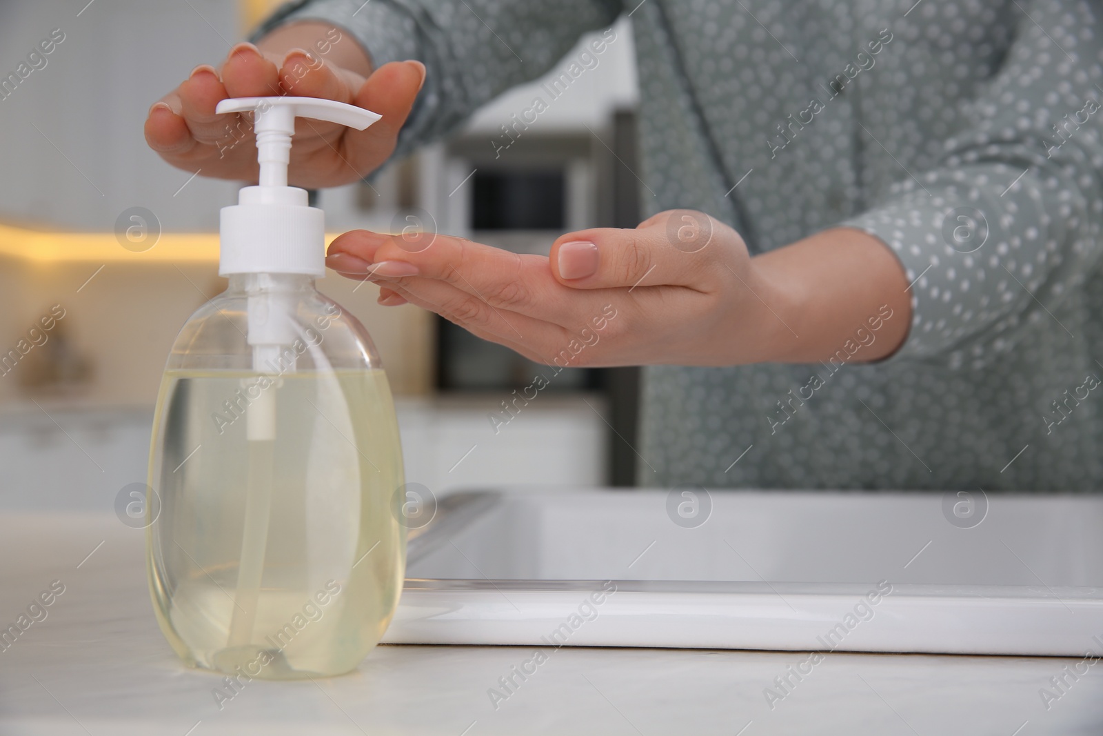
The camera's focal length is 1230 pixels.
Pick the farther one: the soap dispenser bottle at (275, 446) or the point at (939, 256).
point at (939, 256)
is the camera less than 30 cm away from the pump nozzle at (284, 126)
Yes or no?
no
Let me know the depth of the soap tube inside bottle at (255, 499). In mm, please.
386
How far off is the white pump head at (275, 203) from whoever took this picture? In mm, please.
399
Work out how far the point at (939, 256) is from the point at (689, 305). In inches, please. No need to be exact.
6
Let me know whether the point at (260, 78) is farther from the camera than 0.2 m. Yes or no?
yes
